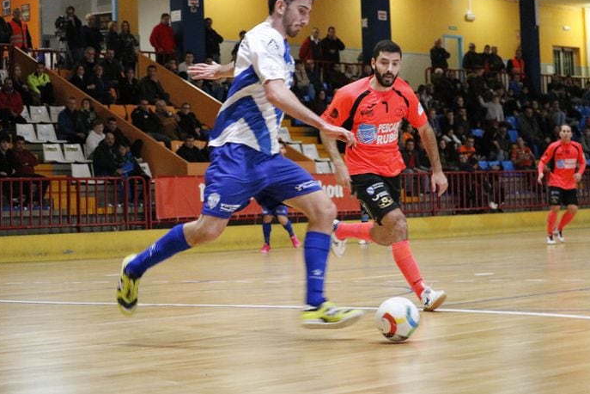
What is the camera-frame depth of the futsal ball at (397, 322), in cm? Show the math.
Edges: (397, 296), (397, 342)
Actual span across the line of sight ≈ 26.0 cm
Span in the image = 342 − 296 = 46 px
Focal length ≈ 1080 px
Depth = focal length × actual span ÷ span in the image = 1080 × 26.0 ÷ 46 = 610.4 cm
